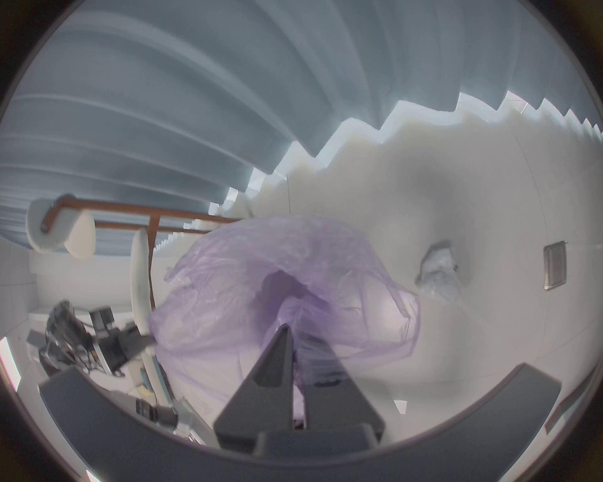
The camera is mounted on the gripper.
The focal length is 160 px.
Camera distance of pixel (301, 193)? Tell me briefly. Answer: Somewhere near 56.1 cm.
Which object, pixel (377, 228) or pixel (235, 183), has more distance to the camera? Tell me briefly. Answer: Pixel (235, 183).
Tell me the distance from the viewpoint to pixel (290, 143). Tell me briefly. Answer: 53.0 cm or so.
